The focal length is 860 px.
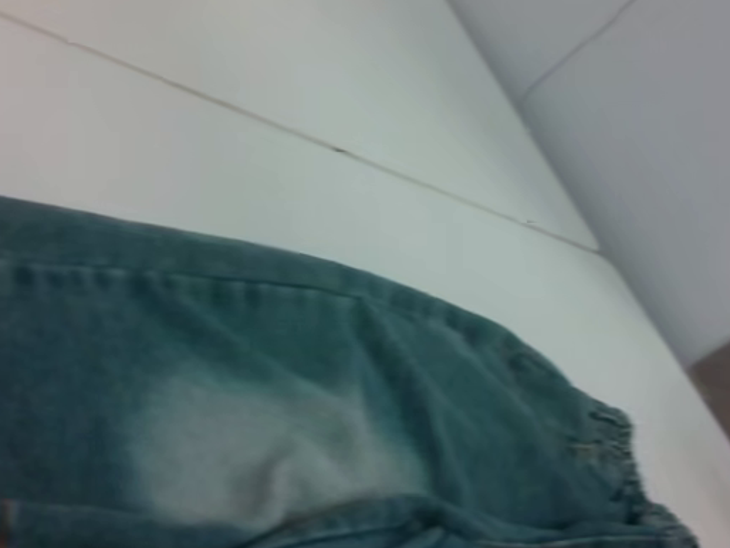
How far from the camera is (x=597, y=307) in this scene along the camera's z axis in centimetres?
80.9

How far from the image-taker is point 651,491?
62.4 centimetres

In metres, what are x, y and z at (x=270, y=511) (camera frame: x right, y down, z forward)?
(-0.034, 0.085, 0.306)

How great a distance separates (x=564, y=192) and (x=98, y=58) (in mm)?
670

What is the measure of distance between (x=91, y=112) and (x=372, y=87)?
358 millimetres

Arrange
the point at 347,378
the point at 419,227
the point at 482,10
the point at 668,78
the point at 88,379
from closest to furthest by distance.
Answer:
the point at 88,379 → the point at 347,378 → the point at 419,227 → the point at 668,78 → the point at 482,10

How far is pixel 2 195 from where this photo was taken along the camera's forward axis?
322 millimetres

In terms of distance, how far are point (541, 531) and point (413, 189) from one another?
0.29 meters

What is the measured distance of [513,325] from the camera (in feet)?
2.05

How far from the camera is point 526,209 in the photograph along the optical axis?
2.742 feet

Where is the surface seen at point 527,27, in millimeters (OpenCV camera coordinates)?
(198, -301, 1078)

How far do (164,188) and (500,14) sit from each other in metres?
0.80

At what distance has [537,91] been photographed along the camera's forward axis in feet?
3.48

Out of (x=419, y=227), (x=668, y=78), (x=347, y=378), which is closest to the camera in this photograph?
(x=347, y=378)

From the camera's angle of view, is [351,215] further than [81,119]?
Yes

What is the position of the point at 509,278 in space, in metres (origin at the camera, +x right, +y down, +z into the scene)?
(0.112, 0.004, 0.680)

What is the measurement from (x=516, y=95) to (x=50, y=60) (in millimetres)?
762

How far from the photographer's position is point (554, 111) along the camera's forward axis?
1.04 metres

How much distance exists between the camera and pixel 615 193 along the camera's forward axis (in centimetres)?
98.2

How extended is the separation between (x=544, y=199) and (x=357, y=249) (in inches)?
17.35

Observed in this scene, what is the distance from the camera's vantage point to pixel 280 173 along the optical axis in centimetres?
50.2

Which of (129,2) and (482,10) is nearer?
(129,2)

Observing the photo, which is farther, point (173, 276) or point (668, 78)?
point (668, 78)
